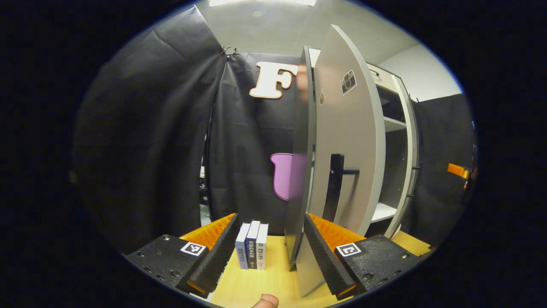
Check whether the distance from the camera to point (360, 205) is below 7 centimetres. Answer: No
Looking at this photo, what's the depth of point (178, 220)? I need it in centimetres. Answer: About 46.9 centimetres
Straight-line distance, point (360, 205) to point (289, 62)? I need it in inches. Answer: About 35.3 inches
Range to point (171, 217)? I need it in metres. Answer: About 0.435 metres
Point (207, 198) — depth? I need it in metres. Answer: About 0.639 metres
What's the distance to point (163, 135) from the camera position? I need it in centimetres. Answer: About 37.7 centimetres
